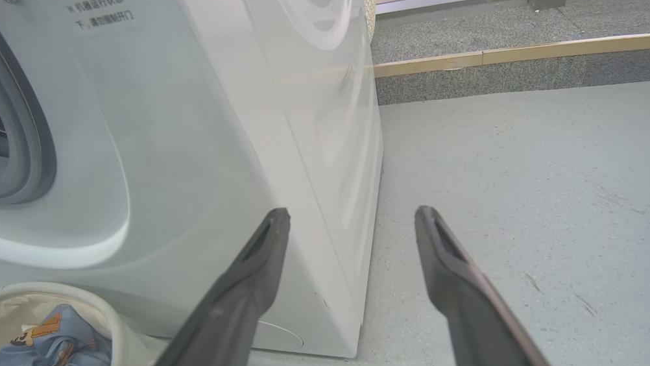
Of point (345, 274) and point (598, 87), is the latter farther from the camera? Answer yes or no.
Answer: Yes
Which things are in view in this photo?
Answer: The photo shows a white washing machine, a light-coloured basket holding blue fabric, a pale floor, a raised grey step and two gripper fingers.
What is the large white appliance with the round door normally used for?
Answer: Washing clothes.
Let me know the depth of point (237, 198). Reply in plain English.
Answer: Roughly 19.0 cm.
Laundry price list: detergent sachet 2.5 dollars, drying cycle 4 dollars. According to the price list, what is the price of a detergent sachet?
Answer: A detergent sachet costs 2.5 dollars.
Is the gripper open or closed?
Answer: The gripper is open.
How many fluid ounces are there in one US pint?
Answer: There are 16 US fluid ounces in one US pint.
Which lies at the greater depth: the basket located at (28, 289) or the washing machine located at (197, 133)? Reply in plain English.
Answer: I think the basket.
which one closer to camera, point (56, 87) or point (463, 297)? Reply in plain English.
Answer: Point (463, 297) is in front.
